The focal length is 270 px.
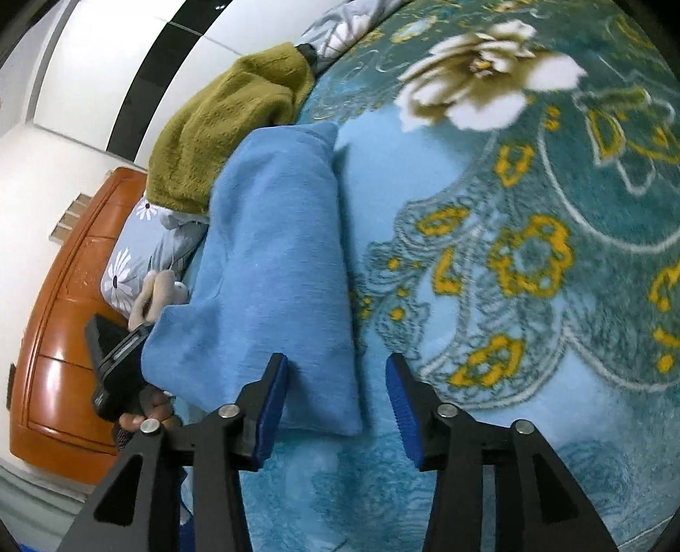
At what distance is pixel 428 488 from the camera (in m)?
0.083

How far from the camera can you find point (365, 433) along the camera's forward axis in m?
0.118

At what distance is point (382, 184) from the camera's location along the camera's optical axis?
170mm

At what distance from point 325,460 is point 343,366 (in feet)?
0.204

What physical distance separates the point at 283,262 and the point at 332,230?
38 millimetres

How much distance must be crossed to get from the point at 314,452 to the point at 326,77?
0.519 m

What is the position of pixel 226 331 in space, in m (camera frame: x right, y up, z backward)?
(-0.068, -0.033, -0.149)

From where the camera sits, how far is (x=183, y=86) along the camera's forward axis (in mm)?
1186

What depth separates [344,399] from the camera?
0.117 m

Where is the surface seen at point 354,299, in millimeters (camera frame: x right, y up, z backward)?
(8, -14, -155)

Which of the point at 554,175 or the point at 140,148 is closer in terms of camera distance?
the point at 554,175

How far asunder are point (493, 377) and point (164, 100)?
2.048 metres

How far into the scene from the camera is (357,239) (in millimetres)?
171

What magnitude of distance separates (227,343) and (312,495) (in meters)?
0.108

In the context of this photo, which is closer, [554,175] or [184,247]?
[554,175]

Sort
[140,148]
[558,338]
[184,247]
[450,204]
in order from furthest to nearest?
[140,148] > [184,247] > [450,204] > [558,338]

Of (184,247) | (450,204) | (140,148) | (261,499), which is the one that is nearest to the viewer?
(450,204)

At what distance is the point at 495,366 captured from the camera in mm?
87

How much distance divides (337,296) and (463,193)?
85 mm

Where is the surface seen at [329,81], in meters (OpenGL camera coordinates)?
(-0.016, 0.321, -0.359)

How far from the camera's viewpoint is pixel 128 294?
70.9cm

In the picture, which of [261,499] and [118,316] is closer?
[261,499]

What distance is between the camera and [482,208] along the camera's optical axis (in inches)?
4.39
